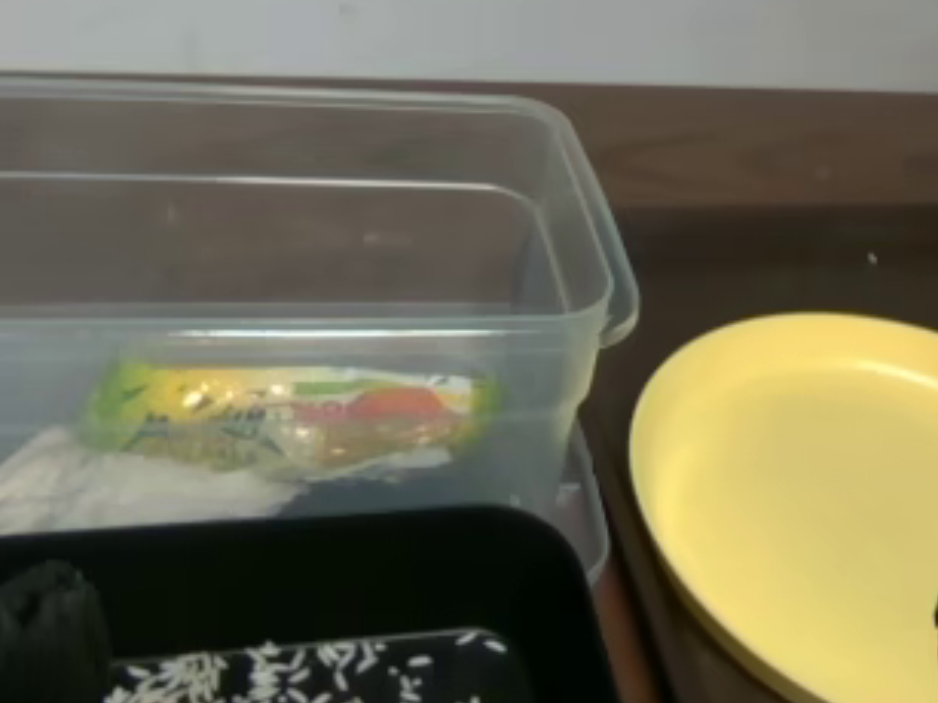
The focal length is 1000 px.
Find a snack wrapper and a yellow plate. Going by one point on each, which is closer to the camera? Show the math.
Snack wrapper: pixel (282, 423), depth ≈ 30.1 cm
Yellow plate: pixel (860, 453), depth ≈ 35.0 cm
Comparison: 30.1 < 35.0
Answer: snack wrapper
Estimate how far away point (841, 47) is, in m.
0.628
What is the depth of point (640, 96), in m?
0.608
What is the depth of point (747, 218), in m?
0.473
